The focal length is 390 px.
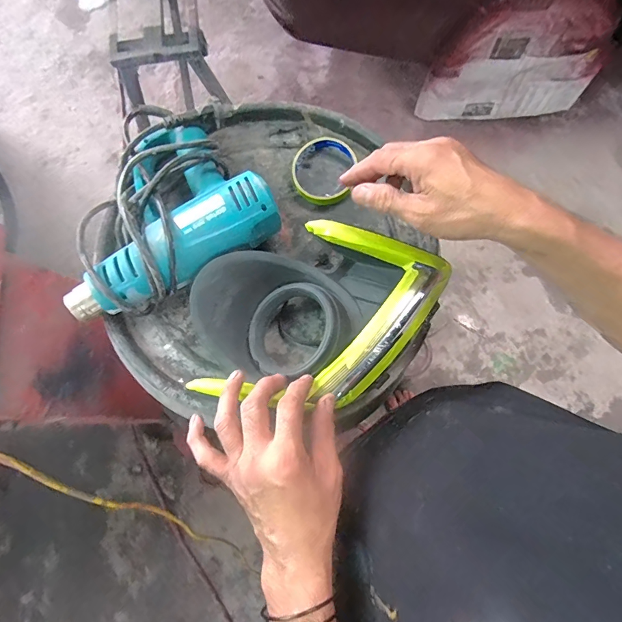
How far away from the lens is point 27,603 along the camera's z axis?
3.967ft

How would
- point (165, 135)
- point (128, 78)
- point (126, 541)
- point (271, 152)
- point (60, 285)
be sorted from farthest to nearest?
point (126, 541) → point (128, 78) → point (60, 285) → point (271, 152) → point (165, 135)

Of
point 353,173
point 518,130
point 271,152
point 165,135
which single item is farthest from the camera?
point 518,130

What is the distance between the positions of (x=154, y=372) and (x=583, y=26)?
1555 millimetres

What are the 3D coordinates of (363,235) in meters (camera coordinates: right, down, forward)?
(0.054, -0.078, 0.407)

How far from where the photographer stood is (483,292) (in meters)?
1.406

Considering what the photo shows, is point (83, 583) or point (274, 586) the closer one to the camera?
point (274, 586)

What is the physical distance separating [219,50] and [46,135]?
76.9 cm

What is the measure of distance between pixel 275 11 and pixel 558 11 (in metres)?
0.821

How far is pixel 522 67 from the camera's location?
1.309m

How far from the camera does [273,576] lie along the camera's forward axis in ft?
1.037

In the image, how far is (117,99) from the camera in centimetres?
159.9

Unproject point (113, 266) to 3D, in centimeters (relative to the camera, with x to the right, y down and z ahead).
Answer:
(-20.4, -4.6, 40.7)

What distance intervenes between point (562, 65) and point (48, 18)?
1963mm

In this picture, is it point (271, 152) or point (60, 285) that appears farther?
point (60, 285)

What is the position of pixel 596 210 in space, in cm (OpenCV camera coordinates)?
(105.8, -37.1, 146.1)

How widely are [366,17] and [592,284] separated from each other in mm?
1349

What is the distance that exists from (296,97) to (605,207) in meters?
1.264

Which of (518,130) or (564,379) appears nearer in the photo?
(564,379)

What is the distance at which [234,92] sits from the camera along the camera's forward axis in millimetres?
1637

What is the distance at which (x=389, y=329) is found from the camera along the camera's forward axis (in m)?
0.397

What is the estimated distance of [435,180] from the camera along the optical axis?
0.335 metres

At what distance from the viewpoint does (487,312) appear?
4.614 feet
